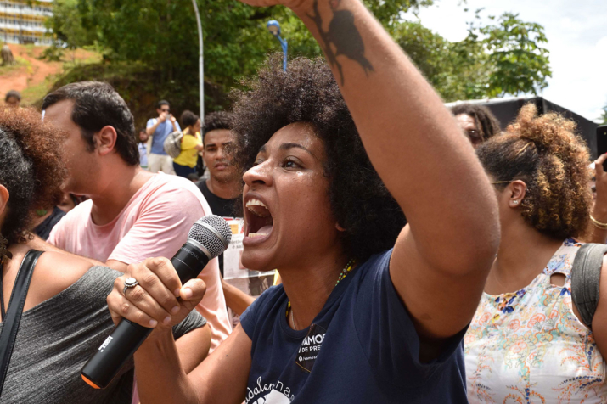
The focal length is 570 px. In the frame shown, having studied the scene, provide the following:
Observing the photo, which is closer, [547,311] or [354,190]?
[354,190]

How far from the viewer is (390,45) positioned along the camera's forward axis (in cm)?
115

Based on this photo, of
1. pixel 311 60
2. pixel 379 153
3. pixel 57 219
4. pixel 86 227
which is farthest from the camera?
pixel 57 219

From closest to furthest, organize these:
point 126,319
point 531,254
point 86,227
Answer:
1. point 126,319
2. point 531,254
3. point 86,227

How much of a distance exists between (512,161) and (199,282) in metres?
1.96

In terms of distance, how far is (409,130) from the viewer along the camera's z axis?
111 cm

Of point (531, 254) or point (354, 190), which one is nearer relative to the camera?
point (354, 190)

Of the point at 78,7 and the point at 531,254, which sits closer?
the point at 531,254

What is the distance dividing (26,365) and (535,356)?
6.72 feet

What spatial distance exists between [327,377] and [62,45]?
1339 inches

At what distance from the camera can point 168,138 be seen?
476 inches

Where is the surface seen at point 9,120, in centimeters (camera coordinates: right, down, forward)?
(-128, -36, 247)

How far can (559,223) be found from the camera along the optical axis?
274 cm

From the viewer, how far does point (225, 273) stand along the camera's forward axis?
4.19m

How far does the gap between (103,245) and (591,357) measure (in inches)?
100

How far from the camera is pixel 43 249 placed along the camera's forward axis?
94.8 inches

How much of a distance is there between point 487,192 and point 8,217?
2025mm

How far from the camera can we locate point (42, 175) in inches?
101

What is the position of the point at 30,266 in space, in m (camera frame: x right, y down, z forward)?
(-1.08, 0.26, 2.25)

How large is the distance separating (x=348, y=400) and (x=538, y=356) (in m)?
1.27

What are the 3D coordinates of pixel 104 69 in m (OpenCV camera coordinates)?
(-8.48, -5.67, 24.32)

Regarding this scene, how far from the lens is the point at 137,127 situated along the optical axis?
899 inches

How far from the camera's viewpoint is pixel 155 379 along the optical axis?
186 centimetres
